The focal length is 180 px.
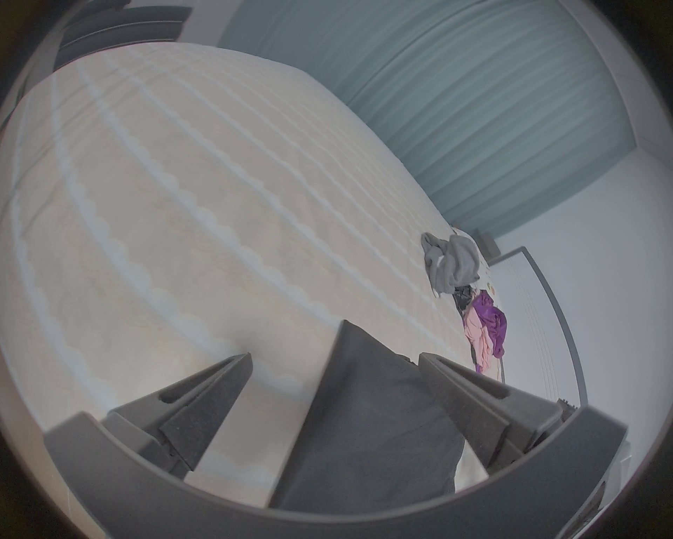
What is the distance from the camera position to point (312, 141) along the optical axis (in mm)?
339

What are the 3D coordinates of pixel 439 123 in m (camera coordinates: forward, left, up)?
(0.983, -0.745, 1.056)

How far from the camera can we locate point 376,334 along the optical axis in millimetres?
223

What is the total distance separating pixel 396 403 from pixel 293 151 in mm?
401

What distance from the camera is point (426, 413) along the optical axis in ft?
0.663

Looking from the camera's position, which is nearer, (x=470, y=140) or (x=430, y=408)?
(x=430, y=408)

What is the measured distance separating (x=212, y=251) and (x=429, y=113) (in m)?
1.582

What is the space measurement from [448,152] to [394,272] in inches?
54.97

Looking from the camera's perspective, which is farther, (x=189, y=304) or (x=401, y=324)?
(x=401, y=324)

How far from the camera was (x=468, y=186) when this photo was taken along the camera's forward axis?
1.190 meters

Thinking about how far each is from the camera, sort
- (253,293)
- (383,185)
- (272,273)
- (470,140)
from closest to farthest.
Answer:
(253,293) < (272,273) < (383,185) < (470,140)

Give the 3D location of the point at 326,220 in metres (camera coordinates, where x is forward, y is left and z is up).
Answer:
(0.252, 0.014, 0.070)

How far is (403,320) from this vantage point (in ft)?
0.909

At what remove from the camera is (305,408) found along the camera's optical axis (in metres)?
0.131

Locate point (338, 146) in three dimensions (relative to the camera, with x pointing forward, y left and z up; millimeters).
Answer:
(415, -5, 316)

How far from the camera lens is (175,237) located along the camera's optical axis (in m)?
0.118

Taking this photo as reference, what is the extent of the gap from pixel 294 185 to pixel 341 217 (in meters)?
0.088

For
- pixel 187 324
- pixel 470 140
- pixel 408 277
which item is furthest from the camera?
pixel 470 140

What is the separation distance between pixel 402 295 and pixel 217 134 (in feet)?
1.241

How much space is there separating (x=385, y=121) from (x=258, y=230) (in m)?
1.492

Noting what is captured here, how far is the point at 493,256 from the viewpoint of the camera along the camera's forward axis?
121.4 cm

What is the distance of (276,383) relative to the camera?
0.417ft
